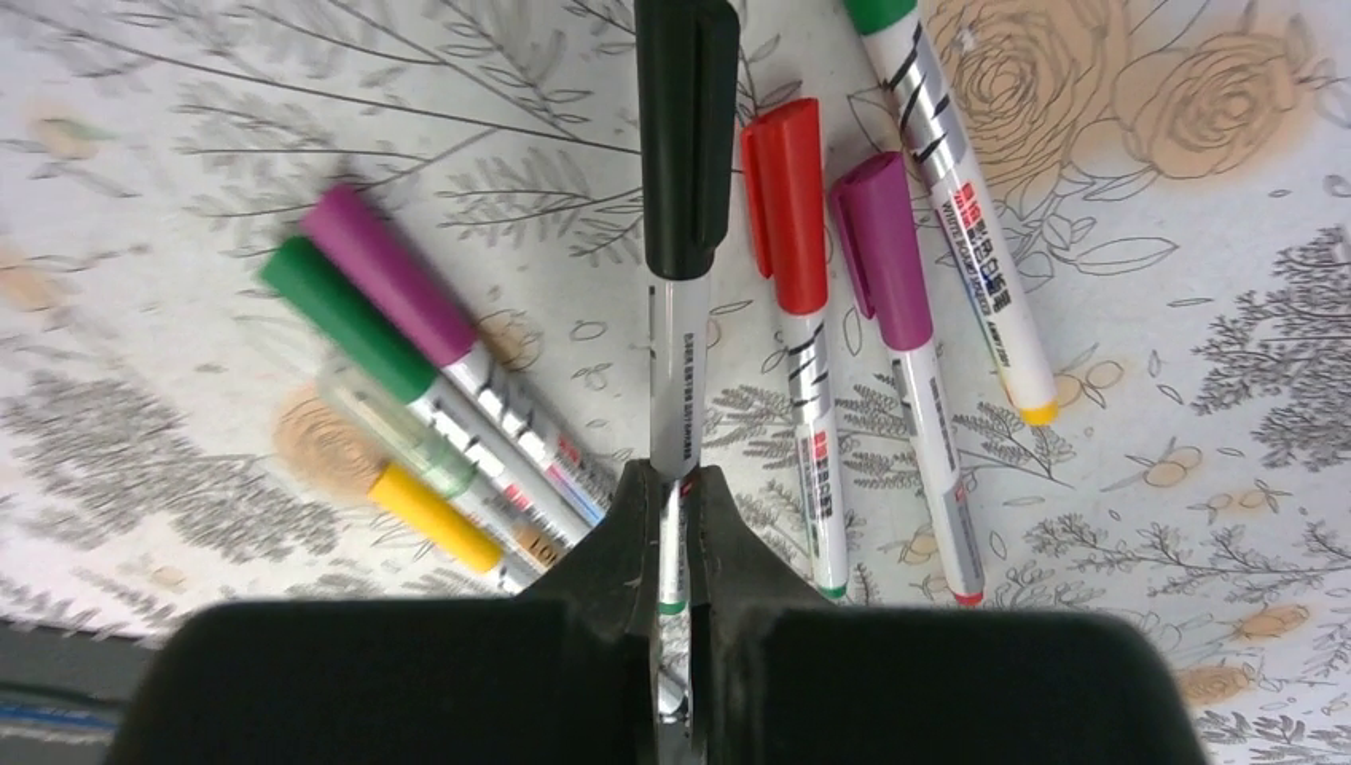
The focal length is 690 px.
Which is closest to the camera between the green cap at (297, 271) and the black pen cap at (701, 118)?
the black pen cap
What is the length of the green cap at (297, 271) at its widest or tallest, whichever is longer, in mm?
approx. 41 mm
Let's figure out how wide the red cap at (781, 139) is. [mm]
approx. 14 mm
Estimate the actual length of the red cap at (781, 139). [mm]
approx. 41 mm
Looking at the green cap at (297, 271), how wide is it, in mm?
approx. 11 mm
